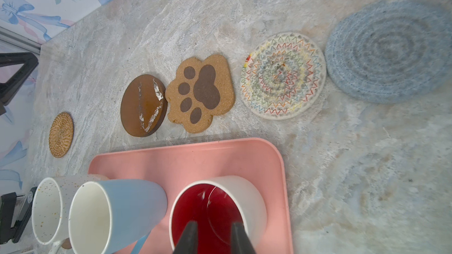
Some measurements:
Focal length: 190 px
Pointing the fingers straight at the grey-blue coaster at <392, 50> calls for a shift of 18.0 centimeters right and 6.6 centimeters up.
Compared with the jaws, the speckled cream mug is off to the left.
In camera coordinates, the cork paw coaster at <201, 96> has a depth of 29.9 centimeters.
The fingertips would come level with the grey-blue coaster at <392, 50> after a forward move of 14.3 centimeters.
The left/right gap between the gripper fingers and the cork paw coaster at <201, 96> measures 2.7 centimeters left.
